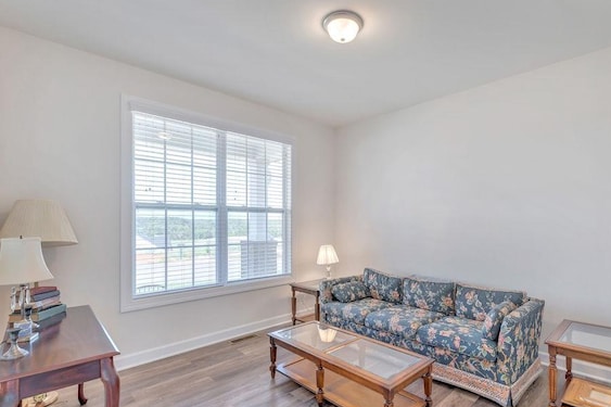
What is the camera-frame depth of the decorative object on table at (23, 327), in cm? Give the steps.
Edge pixels: (19, 309), (33, 342)
Real size across the line of sight: about 19.1 cm
Size in pixels = sqrt((33 - 19)^2 + (342 - 309)^2) = 36 px
Focal length: about 330 px
Distance from the camera = focal length * real size / size in pixels = 330 * 19.1 / 36 = 175.1 cm
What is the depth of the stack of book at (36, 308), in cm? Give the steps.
Edge pixels: (10, 306), (66, 306)
Real size across the line of sight: about 36.9 cm
Size in pixels = 66 - 10 = 56 px
Distance from the camera = focal length * real size / size in pixels = 330 * 36.9 / 56 = 217.4 cm
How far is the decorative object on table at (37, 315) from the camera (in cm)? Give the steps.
Edge pixels: (8, 321), (66, 311)
Real size across the line of sight: about 37.6 cm
Size in pixels = sqrt((66 - 8)^2 + (321 - 311)^2) = 59 px
Distance from the camera = focal length * real size / size in pixels = 330 * 37.6 / 59 = 210.3 cm
